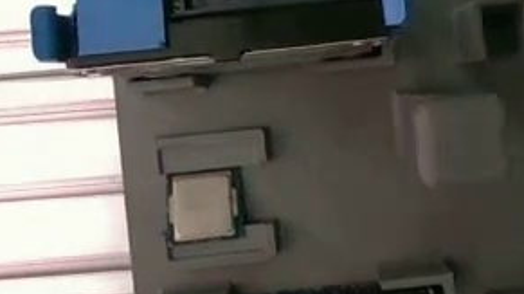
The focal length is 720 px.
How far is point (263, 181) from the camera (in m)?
0.365
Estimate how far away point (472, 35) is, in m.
0.339
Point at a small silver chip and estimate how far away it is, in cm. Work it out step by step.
Pixel: (204, 201)
Opposite edges: (170, 209), (237, 203)
Size in the image = √((237 − 170)² + (209 − 203)²) = 67 px
Physical size ≈ 3.3 cm
Distance = focal length × physical size / size in the image = 720 × 3.3 / 67 = 35.5 cm
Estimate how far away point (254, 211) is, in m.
0.364
